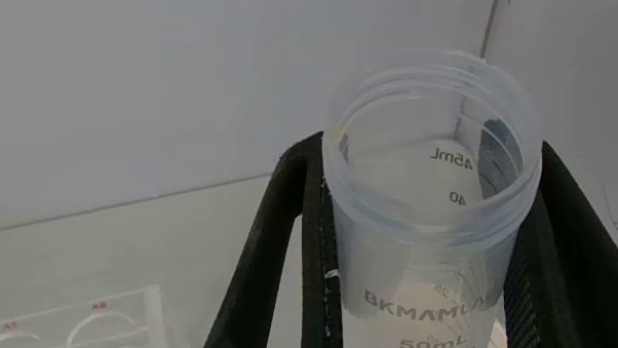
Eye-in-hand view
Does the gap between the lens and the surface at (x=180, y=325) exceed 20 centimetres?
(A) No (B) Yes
B
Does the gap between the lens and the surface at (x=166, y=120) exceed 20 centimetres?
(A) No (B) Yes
B
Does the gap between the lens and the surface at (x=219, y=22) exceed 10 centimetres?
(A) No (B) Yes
B
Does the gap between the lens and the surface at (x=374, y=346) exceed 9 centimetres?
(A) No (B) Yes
B
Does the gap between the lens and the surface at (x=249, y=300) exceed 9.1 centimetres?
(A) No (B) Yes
B
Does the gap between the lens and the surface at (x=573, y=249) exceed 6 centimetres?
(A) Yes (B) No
A
